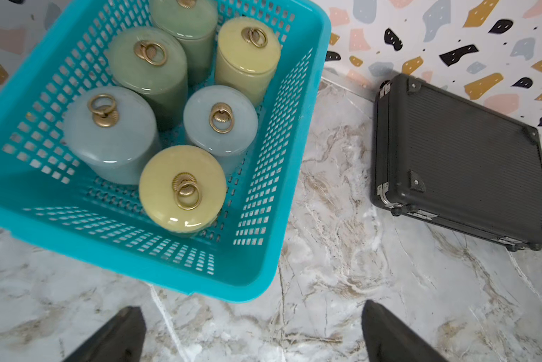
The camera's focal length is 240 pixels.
To drag the yellow canister at (248, 45) away from the pale green tea canister at (148, 59), should I pull it leftward in the picture? Format: JSON Answer: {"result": "no"}
If this photo were cut into a left photo and a right photo, which one, right or left, would the pale green tea canister at (148, 59) mostly fit into? Format: JSON Answer: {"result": "left"}
If this photo were flipped vertically, which side would the turquoise basket at (18, 182) be on, left or right? Format: JSON Answer: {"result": "left"}
Suppose the turquoise basket at (18, 182) and a cup placed at the exact middle of the image trade positions. Which way does the turquoise basket at (18, 182) travel, left or right? Format: JSON Answer: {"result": "right"}
